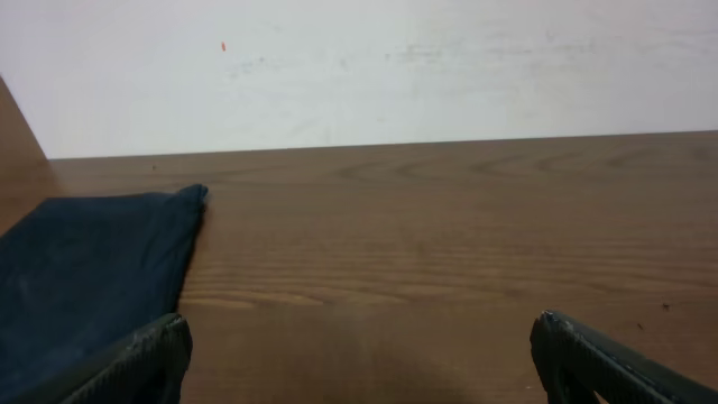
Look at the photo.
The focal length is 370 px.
the cloth at [95, 253] offset left or right of the jaws: 0.274 m to the left
TCP advance needed to reach the cloth at [95, 253]: 0.239 m
